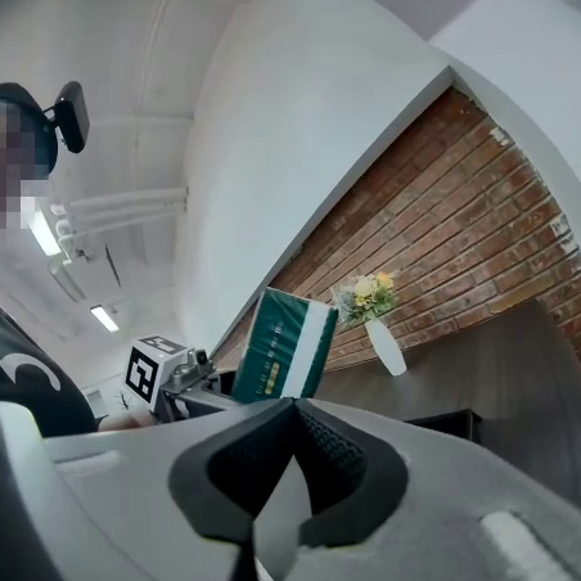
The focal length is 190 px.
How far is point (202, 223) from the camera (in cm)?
151.5
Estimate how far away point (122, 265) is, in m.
2.167
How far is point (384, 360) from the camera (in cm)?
60.5
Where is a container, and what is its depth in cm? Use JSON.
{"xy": [449, 423], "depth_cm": 20.1}
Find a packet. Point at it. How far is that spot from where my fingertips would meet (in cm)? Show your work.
Where the fingertips would meet: at (284, 399), depth ≈ 10.7 cm
Packet: at (284, 346), depth ≈ 15.8 cm
Ahead = object depth - fingertip depth = 15.8 - 10.7 = 5.1 cm
Right of the fingertips ≈ -0.3 cm
Down from the fingertips ≈ -2.1 cm
Total distance = sqrt(ahead^2 + right^2 + down^2) = sqrt(5.1^2 + (-0.3)^2 + (-2.1)^2) = 5.5 cm
